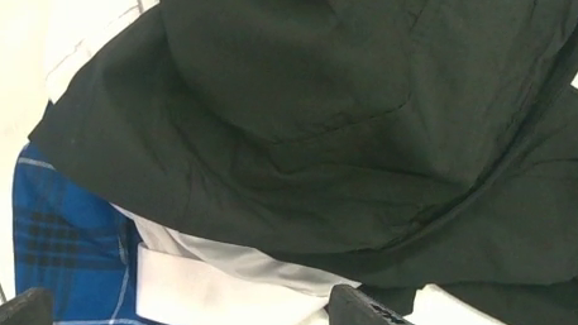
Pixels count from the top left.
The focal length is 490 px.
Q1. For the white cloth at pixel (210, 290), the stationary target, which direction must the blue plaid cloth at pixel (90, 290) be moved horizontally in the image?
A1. right

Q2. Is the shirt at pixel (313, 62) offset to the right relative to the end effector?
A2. Yes

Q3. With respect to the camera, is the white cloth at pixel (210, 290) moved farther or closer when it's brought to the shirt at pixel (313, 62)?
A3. closer

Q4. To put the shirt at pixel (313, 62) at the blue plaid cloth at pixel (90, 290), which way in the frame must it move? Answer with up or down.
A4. down

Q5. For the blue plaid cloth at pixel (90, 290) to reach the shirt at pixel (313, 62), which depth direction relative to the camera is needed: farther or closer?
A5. closer

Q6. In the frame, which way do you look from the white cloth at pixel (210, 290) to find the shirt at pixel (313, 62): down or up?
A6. up

